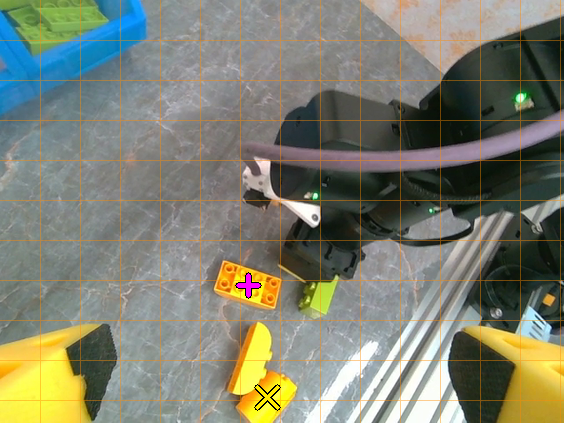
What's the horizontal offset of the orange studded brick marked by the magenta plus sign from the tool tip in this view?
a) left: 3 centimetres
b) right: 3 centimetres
a
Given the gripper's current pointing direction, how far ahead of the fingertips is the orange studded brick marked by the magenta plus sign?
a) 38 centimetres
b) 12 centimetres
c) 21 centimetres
c
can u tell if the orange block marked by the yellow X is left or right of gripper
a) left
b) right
a
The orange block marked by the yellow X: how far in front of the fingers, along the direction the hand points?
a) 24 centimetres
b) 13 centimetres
b
